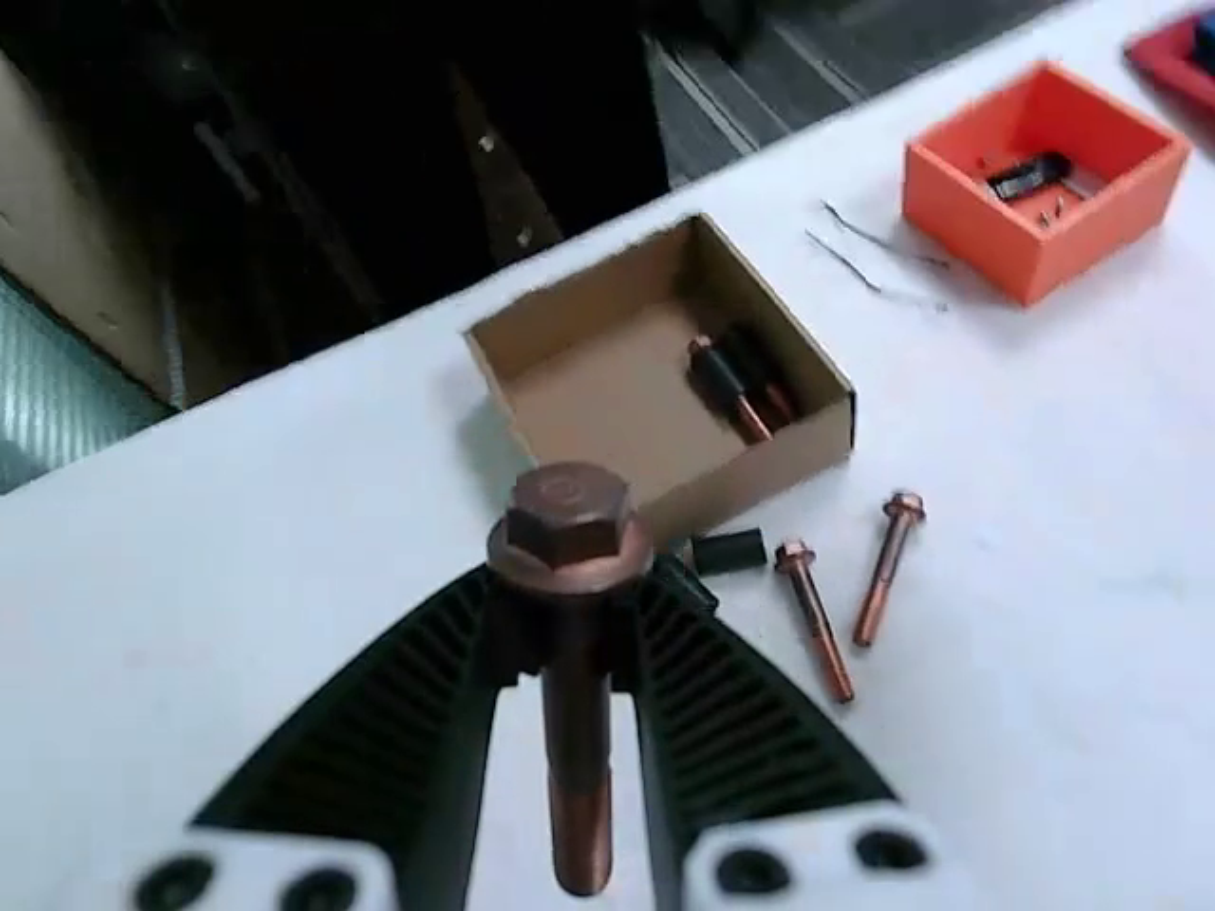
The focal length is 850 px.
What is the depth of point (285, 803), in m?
0.085
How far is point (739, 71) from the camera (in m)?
1.609
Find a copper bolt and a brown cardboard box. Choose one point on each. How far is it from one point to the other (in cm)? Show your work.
Copper bolt: pixel (794, 558), depth ≈ 39.6 cm
Brown cardboard box: pixel (583, 359), depth ≈ 50.1 cm
Offset in the image plane ≈ 14.4 cm
Depth offset = 50.1 − 39.6 = 10.5 cm
Distance = √(offset in the image plane² + depth offset²) = √(14.4² + 10.5²) = 17.8 cm
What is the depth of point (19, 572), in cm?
50.3
